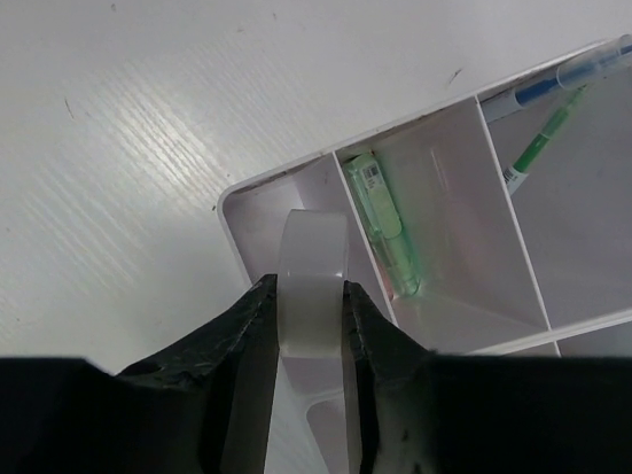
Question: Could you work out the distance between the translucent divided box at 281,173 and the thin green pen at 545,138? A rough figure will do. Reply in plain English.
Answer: Around 107mm, point to point.

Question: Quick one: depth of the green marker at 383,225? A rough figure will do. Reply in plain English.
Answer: Depth: 250mm.

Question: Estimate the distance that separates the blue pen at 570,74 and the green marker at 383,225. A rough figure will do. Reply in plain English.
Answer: They're about 122mm apart.

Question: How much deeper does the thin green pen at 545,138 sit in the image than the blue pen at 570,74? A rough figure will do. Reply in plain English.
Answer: Around 27mm, I think.

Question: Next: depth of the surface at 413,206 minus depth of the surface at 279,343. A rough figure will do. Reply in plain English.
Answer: Roughly 95mm.

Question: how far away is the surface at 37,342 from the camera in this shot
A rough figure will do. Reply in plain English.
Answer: Its depth is about 233mm.

